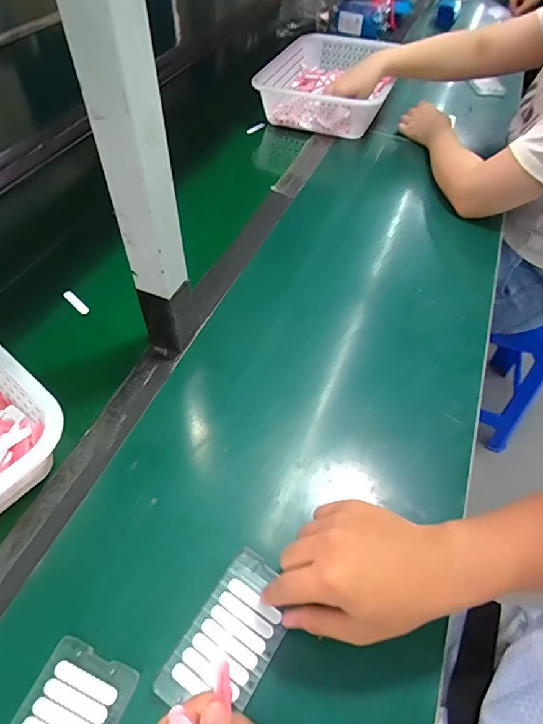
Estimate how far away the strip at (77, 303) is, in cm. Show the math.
Endpoints: (64, 292), (87, 314)
Real size ≈ 4.3 cm
Size in the image = √((87 - 64)² + (314 - 292)²) = 32 px
Focal length ≈ 440 px
Depth = focal length · real size / size in the image = 440 · 4.3 / 32 = 59.1 cm
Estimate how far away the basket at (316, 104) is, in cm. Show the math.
Endpoints: (251, 86), (393, 86)
Real size ≈ 31.5 cm
Size in the image = 393 - 251 = 142 px
Depth = focal length · real size / size in the image = 440 · 31.5 / 142 = 97.6 cm
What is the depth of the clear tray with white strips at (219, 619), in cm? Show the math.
Endpoints: (263, 559), (168, 707)
Real size ≈ 14.2 cm
Size in the image = √((263 - 168)² + (707 - 559)²) = 176 px
Depth = focal length · real size / size in the image = 440 · 14.2 / 176 = 35.5 cm
